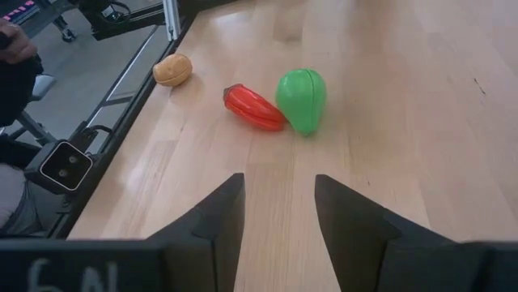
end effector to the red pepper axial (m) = 0.183
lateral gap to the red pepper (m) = left: 0.025
